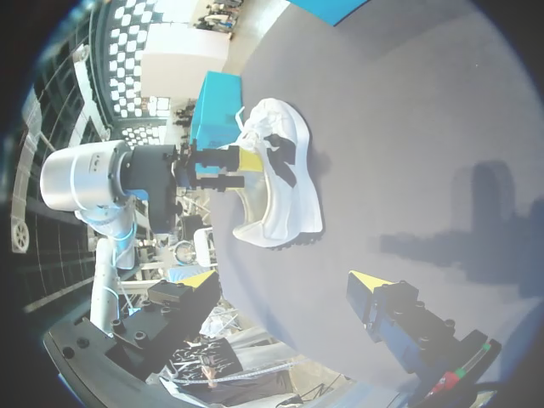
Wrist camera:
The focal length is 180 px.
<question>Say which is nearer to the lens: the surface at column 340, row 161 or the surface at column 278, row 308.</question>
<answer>The surface at column 340, row 161</answer>
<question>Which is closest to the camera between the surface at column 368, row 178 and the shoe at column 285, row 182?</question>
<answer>The surface at column 368, row 178</answer>
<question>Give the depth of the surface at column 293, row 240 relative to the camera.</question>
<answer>0.276 m</answer>
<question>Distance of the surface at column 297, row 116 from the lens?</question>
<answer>0.288 m</answer>
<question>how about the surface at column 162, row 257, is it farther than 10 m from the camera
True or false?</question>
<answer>False</answer>
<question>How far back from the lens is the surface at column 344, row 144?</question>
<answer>0.228 m</answer>
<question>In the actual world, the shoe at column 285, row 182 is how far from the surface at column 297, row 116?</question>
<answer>0.134 m</answer>
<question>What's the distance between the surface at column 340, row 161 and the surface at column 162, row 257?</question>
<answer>7.244 m</answer>
